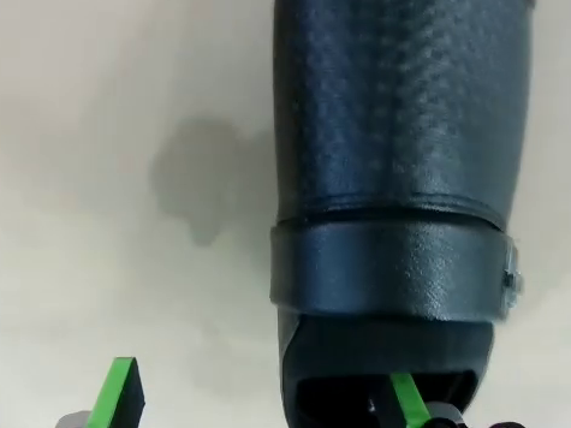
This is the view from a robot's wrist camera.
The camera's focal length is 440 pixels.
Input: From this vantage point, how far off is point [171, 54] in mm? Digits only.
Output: 154
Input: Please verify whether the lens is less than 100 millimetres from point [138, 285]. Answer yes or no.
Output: no
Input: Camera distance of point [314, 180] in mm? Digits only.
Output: 110
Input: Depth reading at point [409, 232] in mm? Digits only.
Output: 98
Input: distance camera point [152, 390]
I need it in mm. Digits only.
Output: 282
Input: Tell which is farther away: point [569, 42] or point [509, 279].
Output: point [569, 42]
